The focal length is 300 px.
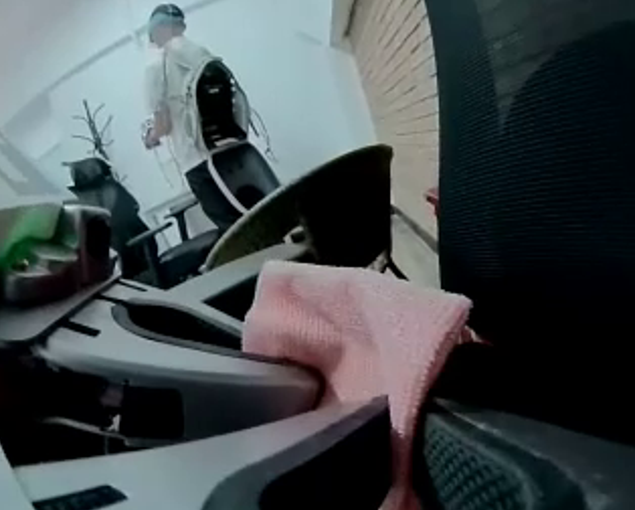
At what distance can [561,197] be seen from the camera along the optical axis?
177mm

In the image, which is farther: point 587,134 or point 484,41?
point 484,41

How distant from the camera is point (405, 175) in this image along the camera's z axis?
67.90 inches

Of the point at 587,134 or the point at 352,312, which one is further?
the point at 587,134

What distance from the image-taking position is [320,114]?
2263 millimetres

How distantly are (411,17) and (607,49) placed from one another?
39.19 inches

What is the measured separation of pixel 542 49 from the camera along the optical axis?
0.530 ft

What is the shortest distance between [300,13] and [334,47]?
412mm

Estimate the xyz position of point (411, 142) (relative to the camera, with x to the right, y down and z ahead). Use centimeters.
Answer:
(43.7, -54.9, 137.0)

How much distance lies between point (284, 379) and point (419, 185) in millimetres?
1544

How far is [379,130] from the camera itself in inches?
79.69

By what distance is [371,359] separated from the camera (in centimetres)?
11.7

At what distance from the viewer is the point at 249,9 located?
2.023 meters

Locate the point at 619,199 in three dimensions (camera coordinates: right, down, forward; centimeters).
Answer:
(19.6, -3.7, 13.6)

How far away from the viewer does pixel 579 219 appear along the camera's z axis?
6.55 inches

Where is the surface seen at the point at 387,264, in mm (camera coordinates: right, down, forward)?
(188, 26, 821)

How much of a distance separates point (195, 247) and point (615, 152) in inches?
68.79

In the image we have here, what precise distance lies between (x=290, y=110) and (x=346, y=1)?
98.7 cm

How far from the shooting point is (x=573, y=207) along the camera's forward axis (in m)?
0.169

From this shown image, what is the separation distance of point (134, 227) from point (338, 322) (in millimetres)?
2060

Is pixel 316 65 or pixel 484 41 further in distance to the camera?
pixel 316 65

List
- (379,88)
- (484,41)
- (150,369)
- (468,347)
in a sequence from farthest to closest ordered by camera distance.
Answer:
(379,88) > (468,347) > (484,41) > (150,369)

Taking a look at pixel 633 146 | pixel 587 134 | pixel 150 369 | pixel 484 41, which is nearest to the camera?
pixel 150 369
